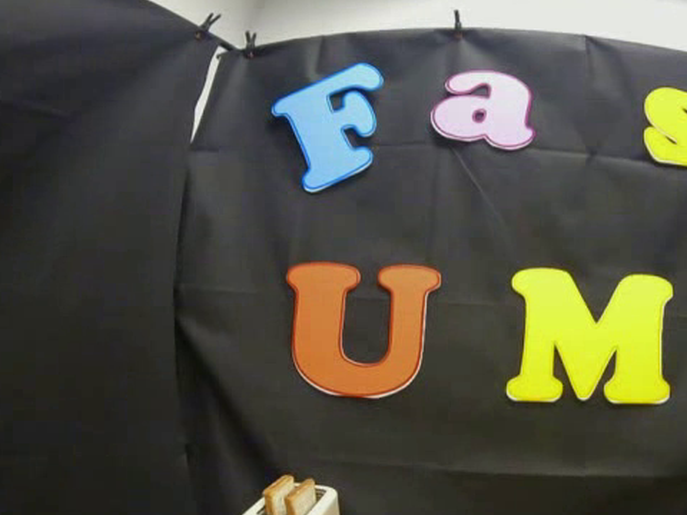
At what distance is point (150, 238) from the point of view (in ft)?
3.247

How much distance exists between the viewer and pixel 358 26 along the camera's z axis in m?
1.157

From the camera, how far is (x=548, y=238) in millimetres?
897

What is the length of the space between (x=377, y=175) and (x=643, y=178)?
0.597 metres

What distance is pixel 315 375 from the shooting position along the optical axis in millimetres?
960

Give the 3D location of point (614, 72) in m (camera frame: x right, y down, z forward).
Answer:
(0.610, -0.561, 0.899)

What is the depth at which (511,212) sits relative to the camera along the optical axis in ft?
3.050

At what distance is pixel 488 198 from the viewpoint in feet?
3.117

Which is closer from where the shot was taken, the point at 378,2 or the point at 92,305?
the point at 92,305

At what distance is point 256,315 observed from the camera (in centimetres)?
102.1

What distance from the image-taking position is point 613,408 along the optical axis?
2.511 feet

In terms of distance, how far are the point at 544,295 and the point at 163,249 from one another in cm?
85.2

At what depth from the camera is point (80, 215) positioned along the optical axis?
850 mm

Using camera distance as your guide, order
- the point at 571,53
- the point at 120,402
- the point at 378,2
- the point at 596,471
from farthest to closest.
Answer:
the point at 378,2
the point at 571,53
the point at 120,402
the point at 596,471

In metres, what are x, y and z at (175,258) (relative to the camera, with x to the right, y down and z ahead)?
(-0.401, -0.014, 1.040)

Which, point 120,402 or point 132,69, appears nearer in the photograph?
point 120,402

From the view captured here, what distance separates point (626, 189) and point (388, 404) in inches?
29.28

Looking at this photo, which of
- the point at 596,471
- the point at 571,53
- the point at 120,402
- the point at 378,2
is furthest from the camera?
the point at 378,2

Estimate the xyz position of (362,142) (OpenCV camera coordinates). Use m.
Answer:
(0.035, -0.314, 1.067)

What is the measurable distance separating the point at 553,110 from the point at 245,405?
1045 mm

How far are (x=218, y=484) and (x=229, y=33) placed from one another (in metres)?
1.410

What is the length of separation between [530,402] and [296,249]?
0.638m

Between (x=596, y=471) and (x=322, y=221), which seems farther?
(x=322, y=221)
